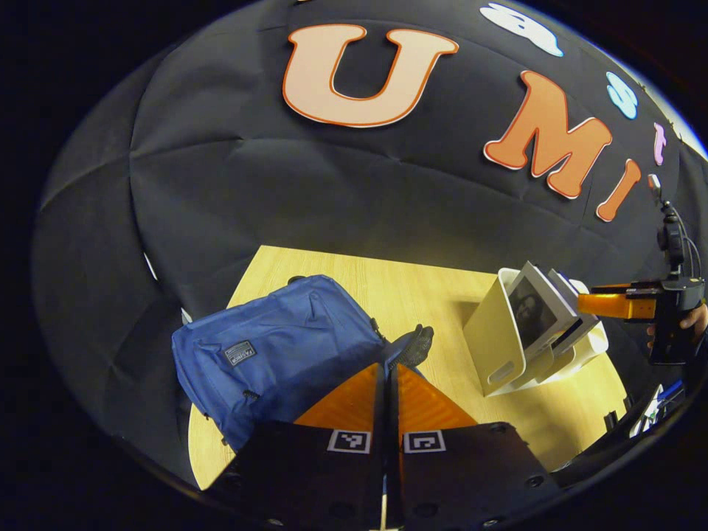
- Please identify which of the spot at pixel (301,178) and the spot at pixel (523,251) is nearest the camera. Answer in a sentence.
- Weighing the spot at pixel (301,178) against the spot at pixel (523,251) for camera distance, the nearer is the spot at pixel (301,178).
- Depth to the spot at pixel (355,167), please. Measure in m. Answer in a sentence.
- The spot at pixel (355,167) lies at roughly 0.468 meters from the camera.
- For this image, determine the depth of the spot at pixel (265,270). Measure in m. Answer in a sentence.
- In this image, the depth of the spot at pixel (265,270) is roughly 0.577 meters.
